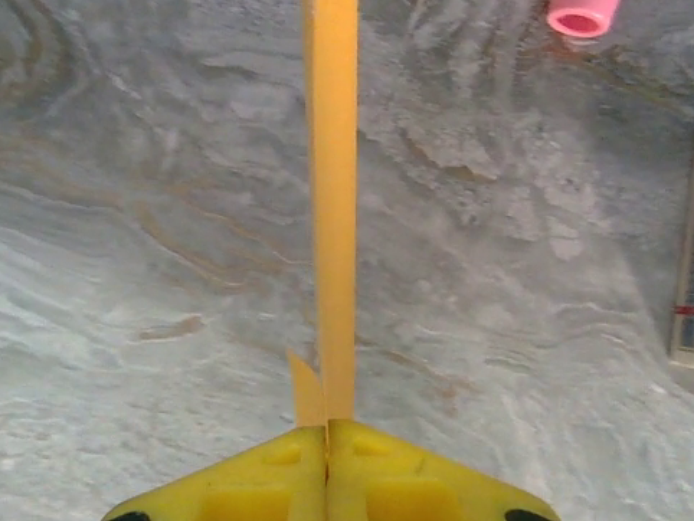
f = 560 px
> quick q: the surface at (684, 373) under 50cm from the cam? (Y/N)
Y
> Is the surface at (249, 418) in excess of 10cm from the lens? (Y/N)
Y
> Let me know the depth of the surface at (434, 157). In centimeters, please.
21cm
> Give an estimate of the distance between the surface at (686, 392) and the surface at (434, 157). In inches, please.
5in
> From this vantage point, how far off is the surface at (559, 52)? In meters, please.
0.21m
